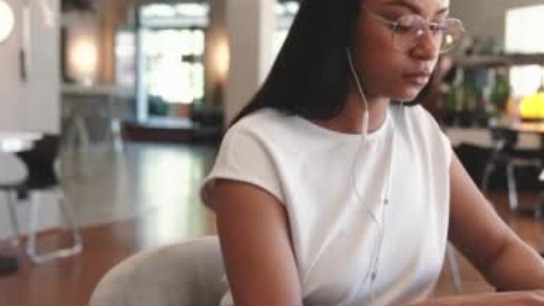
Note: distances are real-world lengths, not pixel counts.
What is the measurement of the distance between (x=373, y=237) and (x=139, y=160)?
38.2 feet

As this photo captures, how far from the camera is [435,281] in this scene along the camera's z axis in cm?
128

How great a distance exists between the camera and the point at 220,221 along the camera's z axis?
109 centimetres

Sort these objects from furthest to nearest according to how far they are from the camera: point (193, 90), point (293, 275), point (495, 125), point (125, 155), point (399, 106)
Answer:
1. point (193, 90)
2. point (125, 155)
3. point (495, 125)
4. point (399, 106)
5. point (293, 275)

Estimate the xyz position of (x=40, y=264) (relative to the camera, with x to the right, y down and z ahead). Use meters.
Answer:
(-1.59, 0.76, 5.41)

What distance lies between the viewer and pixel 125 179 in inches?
394

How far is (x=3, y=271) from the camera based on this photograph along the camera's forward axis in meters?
5.14

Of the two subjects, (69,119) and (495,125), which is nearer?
(495,125)

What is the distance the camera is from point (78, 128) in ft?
45.9

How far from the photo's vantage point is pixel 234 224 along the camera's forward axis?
1078 mm

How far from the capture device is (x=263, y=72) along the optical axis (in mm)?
9398

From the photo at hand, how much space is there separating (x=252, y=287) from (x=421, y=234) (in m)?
0.35

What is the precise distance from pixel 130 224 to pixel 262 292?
19.6 ft

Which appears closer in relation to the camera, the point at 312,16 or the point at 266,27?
the point at 312,16

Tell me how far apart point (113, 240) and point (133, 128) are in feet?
38.0

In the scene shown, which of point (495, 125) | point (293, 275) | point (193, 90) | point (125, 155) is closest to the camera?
point (293, 275)

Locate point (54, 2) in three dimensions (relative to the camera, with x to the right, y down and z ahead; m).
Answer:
(-1.83, -1.27, 6.64)

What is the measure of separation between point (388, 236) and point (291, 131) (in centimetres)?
23

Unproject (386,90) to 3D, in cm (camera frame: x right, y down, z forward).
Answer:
(17, -10, 118)

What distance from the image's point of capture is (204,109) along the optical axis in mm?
16252

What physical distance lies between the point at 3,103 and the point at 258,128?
538 cm

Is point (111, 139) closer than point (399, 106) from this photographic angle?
No

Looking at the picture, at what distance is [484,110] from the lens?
9010mm
